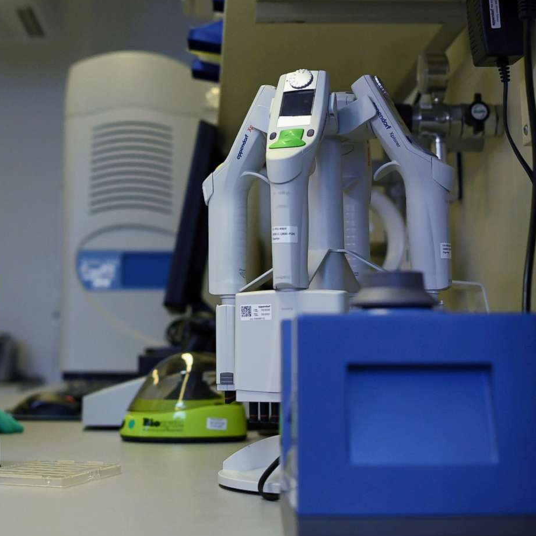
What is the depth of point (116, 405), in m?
1.836
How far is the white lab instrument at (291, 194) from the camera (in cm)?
112.1
